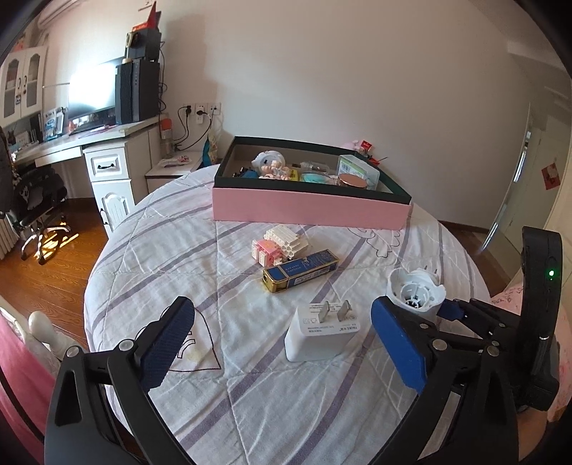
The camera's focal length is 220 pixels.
**Which of the surface at column 148, row 166 and the surface at column 203, row 265 is at the greater distance from the camera? Reply in plain English.**
For the surface at column 148, row 166 versus the surface at column 203, row 265, the deeper object is the surface at column 148, row 166.

**Let me know whether the surface at column 277, row 112 is farther from the camera than 800 mm. True or false?**
True

**How far are the surface at column 203, row 265 and the surface at column 277, row 112 from each other (millimeters)? Reply in plain English.**
In the real scene, the surface at column 203, row 265 and the surface at column 277, row 112 are separated by 1346 mm, point to point.

**How far is the surface at column 196, row 275 away from the surface at column 162, row 132 (millimeters)? Reply in plain English.**
From the surface at column 196, row 275 to the surface at column 162, row 132 it is 1326 mm.

**Work out how far the surface at column 162, row 132 is from the camera's viewpoint. (in millimeters) Reply in plain English.**
The distance between the lens and the surface at column 162, row 132 is 1122 mm.

**How far is the surface at column 148, row 166 located from the surface at column 262, row 79 (millimeters)? Reply in plain English.**
A straight line from the surface at column 148, row 166 to the surface at column 262, row 79 would be 875 mm long.

